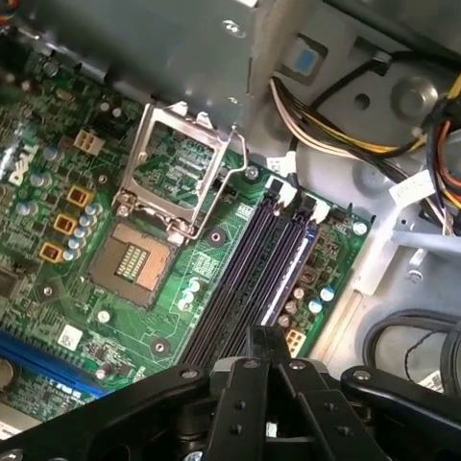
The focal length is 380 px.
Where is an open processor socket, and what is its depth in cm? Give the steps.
Pixel: (134, 259)
Edge pixels: (101, 249), (163, 279)
Size in the image = √((163 − 101)² + (279 − 249)²) = 69 px
Actual size ≈ 4.0 cm
Distance from the camera = focal length × actual size ÷ size in the image = 380 × 4.0 ÷ 69 = 22.0 cm
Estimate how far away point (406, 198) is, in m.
0.202
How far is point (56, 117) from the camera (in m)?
0.221
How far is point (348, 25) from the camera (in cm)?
22.9
